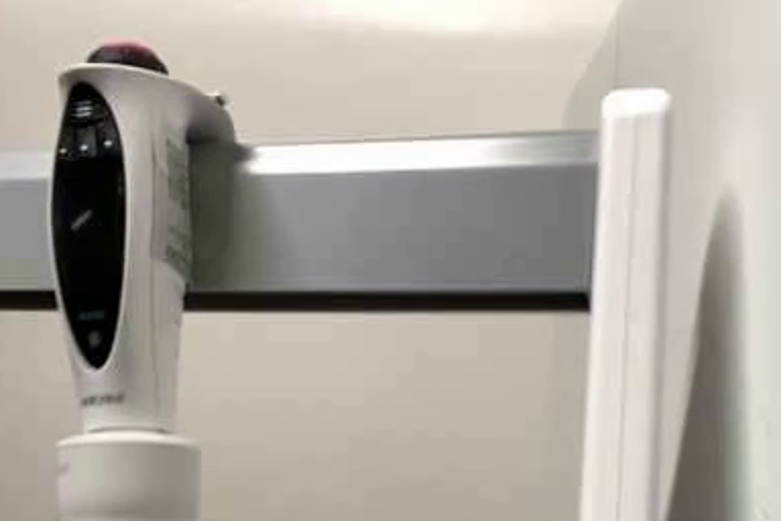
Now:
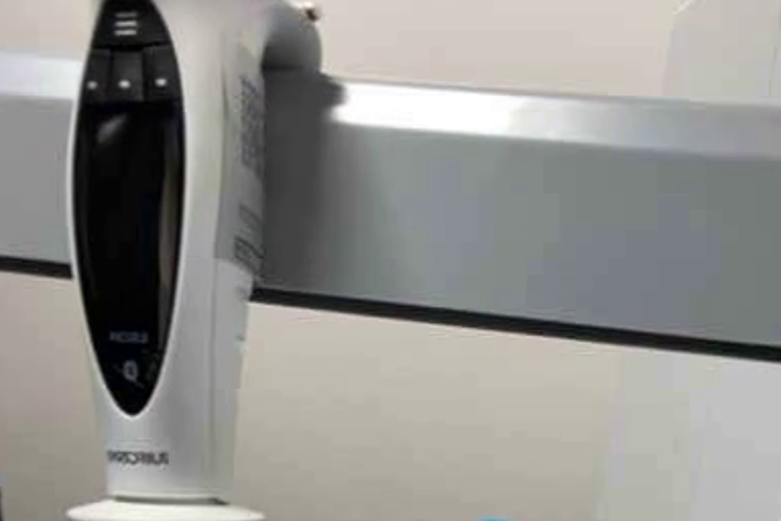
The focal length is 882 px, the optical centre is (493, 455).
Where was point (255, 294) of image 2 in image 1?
[190, 295]
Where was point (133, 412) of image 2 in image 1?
[97, 367]
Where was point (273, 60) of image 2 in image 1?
[196, 134]
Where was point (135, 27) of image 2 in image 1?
[89, 110]
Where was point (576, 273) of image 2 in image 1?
[415, 255]
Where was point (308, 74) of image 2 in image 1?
[222, 143]
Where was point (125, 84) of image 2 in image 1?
[84, 147]
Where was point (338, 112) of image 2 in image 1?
[244, 166]
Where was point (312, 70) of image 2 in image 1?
[225, 140]
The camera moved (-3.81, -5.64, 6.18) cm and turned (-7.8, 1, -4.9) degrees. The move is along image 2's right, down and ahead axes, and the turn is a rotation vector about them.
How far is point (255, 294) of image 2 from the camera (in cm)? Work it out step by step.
Same point in image 1: (190, 295)
Lens distortion: small
Without the rotation = (190, 295) rotated by (7.8, -1, 4.9) degrees = (182, 138)
Disparity in y = 138 − 294 = -156 px
Pixels from centre = 138 − 455 = -317 px
Depth = (focal length × move down − pixels from centre × move ahead) ÷ disparity = (882 × (-5.64) − (-317) × 6.18) ÷ (-156) = (-4974.48 − (-1959.06)) ÷ (-156) = -3015.42 ÷ (-156) = 19.3 cm
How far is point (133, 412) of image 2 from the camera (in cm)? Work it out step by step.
Same point in image 1: (97, 367)
Lens distortion: small
Without the rotation = (97, 367) rotated by (7.8, -1, 4.9) degrees = (82, 206)
Disparity in y = 206 − 412 = -206 px
Pixels from centre = 206 − 455 = -249 px
Depth = (focal length × move down − pixels from centre × move ahead) ÷ disparity = (882 × (-5.64) − (-249) × 6.18) ÷ (-206) = (-4974.48 − (-1538.82)) ÷ (-206) = -3435.66 ÷ (-206) = 16.7 cm
